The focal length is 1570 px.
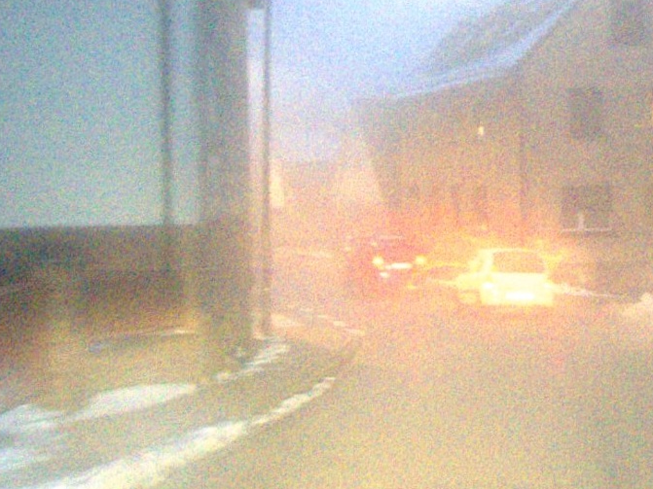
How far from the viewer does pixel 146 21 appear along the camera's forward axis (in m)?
15.5

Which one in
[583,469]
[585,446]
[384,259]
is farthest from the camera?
[384,259]

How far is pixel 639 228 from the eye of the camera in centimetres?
5010

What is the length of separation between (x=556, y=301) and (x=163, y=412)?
776 inches

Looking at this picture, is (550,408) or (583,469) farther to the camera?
(550,408)

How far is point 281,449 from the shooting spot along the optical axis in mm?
11524

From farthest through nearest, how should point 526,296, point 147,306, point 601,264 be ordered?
point 601,264 → point 526,296 → point 147,306

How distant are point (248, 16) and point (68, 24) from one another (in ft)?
28.8

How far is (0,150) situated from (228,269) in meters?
3.74

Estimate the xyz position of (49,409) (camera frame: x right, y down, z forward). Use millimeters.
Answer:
(-2249, 1282, 13075)

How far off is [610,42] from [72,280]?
1525 inches

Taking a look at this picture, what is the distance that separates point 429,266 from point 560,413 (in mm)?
30717

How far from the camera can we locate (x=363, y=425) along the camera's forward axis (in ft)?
43.0

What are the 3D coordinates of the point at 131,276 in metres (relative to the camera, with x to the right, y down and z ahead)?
(-1.89, 0.30, 15.56)

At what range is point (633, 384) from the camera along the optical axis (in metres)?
17.3

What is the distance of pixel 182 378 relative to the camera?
15.1 meters

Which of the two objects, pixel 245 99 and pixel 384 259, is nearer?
pixel 245 99

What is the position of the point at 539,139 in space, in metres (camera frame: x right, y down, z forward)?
(6.75, -3.18, 49.50)

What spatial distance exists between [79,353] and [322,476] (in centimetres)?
359

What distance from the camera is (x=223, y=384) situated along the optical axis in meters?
15.9

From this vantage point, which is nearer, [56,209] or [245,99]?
[56,209]

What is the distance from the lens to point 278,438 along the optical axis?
12.4m

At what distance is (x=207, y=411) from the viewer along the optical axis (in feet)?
45.0
